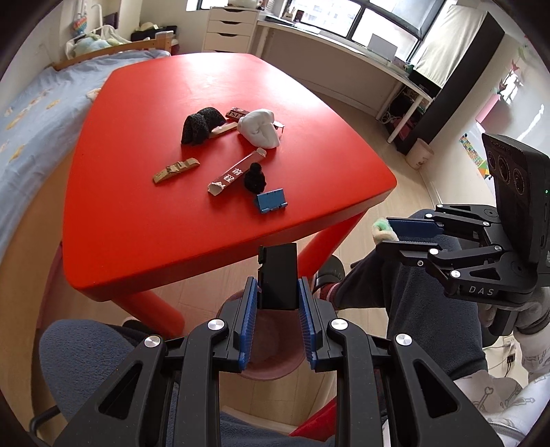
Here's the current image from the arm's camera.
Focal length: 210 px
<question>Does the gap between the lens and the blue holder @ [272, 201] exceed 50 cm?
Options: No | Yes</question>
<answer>No</answer>
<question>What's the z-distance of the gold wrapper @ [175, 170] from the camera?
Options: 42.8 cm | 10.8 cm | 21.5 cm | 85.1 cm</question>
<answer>21.5 cm</answer>
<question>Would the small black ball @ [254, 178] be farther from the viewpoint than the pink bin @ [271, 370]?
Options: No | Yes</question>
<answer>No</answer>
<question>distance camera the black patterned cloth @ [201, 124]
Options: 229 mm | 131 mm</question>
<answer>229 mm</answer>
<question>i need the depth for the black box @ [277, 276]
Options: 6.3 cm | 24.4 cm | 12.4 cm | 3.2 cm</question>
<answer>12.4 cm</answer>
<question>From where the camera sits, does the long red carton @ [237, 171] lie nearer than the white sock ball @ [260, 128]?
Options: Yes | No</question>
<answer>Yes</answer>
